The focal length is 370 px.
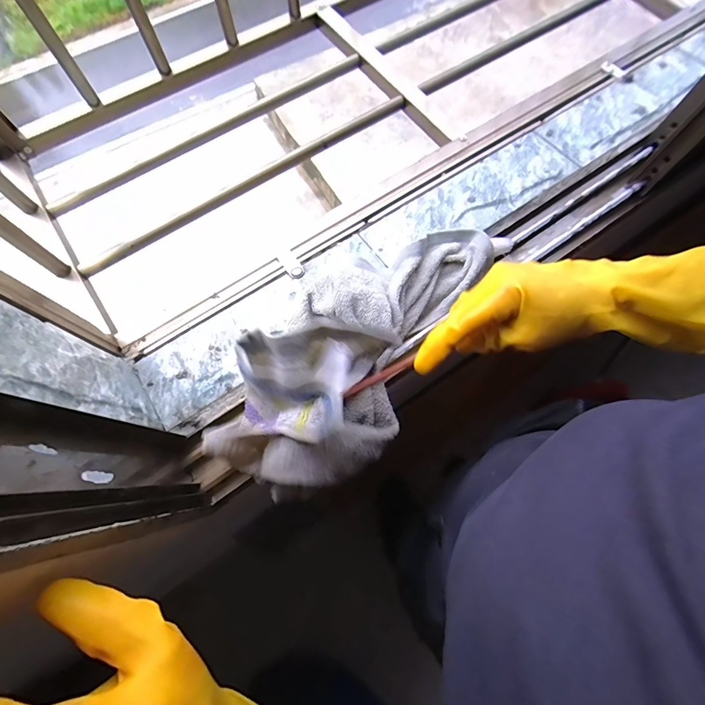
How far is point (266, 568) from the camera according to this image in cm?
99.8

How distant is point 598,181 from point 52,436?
632 millimetres

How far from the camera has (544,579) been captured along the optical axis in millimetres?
201

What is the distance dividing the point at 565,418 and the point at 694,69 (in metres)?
0.548

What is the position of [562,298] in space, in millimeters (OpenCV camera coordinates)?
(150, -39, 263)

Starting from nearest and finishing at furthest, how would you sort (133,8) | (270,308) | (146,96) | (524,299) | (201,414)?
1. (524,299)
2. (201,414)
3. (270,308)
4. (133,8)
5. (146,96)

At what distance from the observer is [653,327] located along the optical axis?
285mm

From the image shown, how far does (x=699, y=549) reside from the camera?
17.5cm

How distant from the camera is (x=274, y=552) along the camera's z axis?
1.007m

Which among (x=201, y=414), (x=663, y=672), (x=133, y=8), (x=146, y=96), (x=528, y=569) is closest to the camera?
(x=663, y=672)

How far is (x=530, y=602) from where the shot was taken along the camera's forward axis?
0.646ft

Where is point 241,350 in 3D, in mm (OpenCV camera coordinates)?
(-95, -2, 316)

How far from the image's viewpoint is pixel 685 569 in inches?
6.72

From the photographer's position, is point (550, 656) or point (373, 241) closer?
point (550, 656)

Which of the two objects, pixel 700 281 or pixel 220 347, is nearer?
pixel 700 281

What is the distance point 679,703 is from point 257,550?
1020 millimetres

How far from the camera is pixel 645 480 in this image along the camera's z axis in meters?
0.205

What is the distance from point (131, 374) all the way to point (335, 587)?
0.876 meters

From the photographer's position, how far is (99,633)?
0.167 m

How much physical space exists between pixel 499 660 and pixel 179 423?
1.067 ft

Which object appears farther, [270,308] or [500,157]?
[500,157]

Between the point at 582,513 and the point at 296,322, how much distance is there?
29.0 cm

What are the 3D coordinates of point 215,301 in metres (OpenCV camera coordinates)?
(-0.160, -0.060, 0.432)
